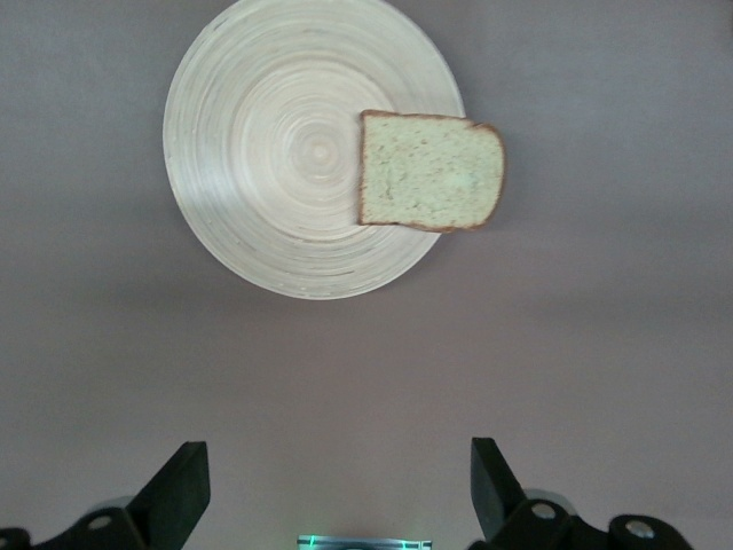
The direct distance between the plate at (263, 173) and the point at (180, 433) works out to 36cm.
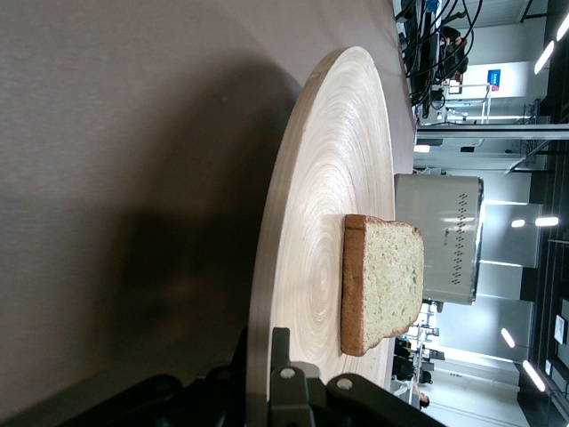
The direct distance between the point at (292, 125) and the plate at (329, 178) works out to 10cm.
